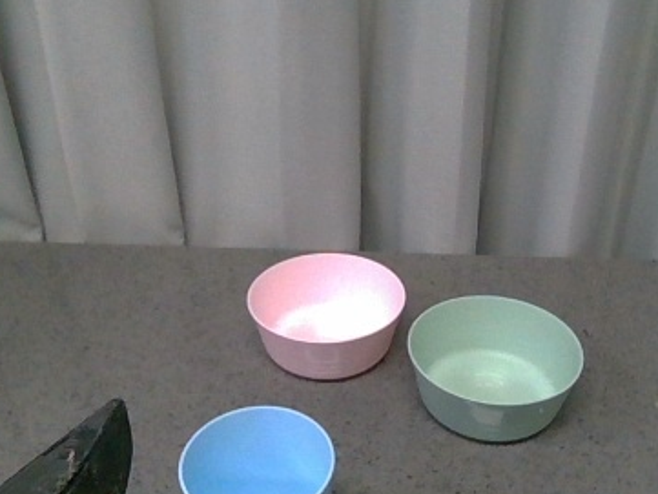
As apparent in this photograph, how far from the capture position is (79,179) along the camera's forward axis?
65.9cm

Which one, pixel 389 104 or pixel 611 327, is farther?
pixel 389 104

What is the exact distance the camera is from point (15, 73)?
635 millimetres

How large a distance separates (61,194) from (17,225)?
0.191 ft

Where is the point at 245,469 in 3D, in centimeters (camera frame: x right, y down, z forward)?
(-4.7, 12.5, 40.7)

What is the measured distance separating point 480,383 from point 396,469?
100mm

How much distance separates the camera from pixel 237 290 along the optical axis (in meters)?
0.63

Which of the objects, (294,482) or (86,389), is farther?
(86,389)

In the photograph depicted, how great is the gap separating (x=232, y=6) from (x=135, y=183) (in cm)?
18.5

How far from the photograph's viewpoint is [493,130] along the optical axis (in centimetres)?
65.4

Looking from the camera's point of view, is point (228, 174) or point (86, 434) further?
point (228, 174)

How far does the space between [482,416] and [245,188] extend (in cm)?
32.0

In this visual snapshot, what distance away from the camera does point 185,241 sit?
0.71m

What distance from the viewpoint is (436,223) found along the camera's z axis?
2.229 ft

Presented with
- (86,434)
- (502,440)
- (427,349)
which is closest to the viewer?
(86,434)

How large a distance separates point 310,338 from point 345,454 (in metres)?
0.13

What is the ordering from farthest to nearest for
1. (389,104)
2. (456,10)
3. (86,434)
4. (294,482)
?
(389,104) → (456,10) → (294,482) → (86,434)

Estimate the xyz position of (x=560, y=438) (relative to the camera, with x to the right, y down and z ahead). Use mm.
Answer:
(152, 126, 469)

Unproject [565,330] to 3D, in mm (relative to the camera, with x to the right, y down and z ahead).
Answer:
(163, 58, 492)

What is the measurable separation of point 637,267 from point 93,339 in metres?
0.48

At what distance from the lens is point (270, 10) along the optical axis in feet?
1.88

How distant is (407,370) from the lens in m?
0.53

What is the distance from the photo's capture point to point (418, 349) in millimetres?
506
